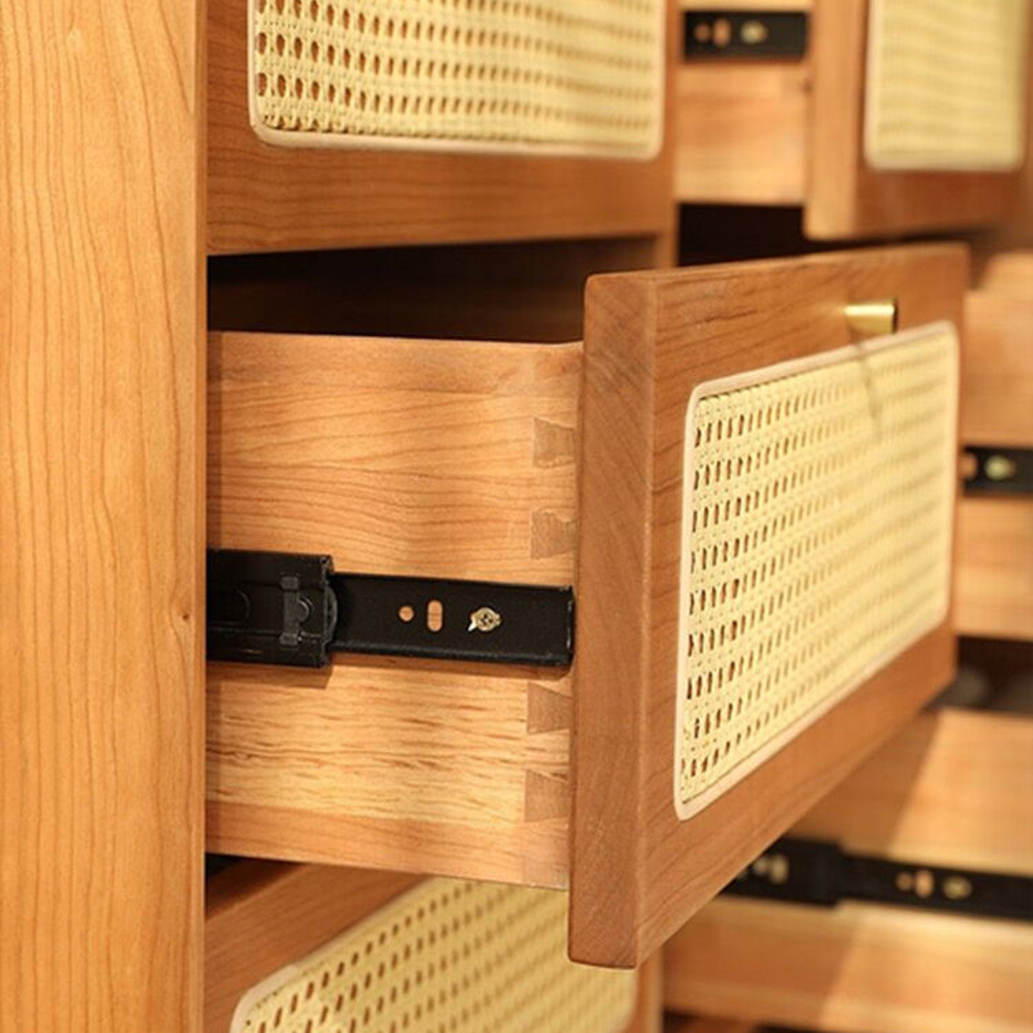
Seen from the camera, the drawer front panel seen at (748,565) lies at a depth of 4.1 ft.
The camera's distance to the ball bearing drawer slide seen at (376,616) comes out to 3.8 ft.
